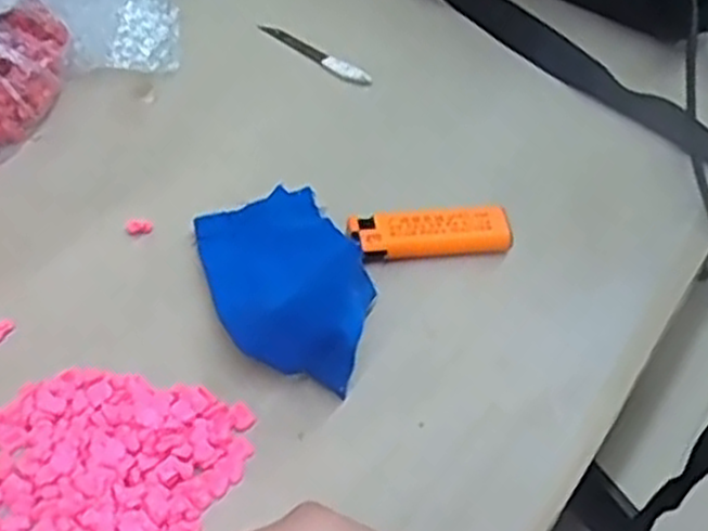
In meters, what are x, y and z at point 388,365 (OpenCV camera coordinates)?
(0.016, 0.045, 0.386)

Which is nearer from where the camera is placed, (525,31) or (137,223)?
(137,223)

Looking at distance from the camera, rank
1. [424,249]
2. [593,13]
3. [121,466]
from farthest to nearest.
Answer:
[593,13], [424,249], [121,466]

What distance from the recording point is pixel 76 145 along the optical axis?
1.521ft

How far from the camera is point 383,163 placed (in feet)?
1.540

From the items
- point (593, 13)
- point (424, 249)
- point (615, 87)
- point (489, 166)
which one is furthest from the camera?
point (593, 13)

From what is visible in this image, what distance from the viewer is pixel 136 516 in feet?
1.062

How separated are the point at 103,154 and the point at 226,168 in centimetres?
6.7

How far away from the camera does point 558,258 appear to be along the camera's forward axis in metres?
0.440

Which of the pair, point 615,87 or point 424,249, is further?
point 615,87

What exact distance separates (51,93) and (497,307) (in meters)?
0.270

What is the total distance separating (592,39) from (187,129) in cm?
28.0

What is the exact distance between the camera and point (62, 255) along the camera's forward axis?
419 mm

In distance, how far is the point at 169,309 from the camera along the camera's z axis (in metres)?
0.402

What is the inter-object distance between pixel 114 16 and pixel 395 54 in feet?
0.558

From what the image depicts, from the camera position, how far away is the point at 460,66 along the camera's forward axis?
537 millimetres

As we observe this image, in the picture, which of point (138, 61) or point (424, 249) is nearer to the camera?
point (424, 249)

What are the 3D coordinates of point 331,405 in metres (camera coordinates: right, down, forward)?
(-0.010, 0.061, 0.372)

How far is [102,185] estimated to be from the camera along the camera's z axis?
44.6 centimetres

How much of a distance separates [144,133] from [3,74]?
0.078 metres

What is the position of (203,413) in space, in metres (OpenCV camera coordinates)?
(-0.064, 0.062, 0.359)

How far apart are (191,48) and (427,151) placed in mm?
156

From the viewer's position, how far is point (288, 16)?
0.547m
